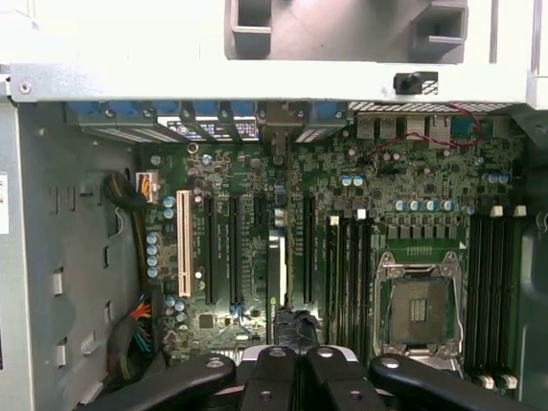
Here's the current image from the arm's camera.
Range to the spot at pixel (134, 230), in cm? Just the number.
30.5
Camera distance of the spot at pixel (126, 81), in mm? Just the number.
159
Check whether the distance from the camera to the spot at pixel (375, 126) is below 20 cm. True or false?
false
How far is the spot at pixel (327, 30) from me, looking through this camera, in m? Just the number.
0.322
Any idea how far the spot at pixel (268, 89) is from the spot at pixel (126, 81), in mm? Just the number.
60
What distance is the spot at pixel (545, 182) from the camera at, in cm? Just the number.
29.7
